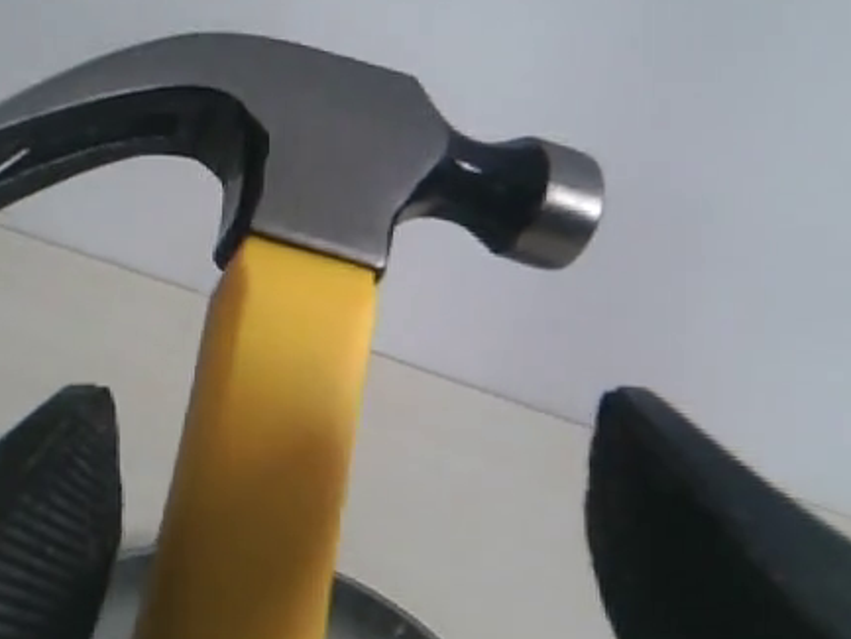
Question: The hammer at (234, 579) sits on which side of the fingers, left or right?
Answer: left

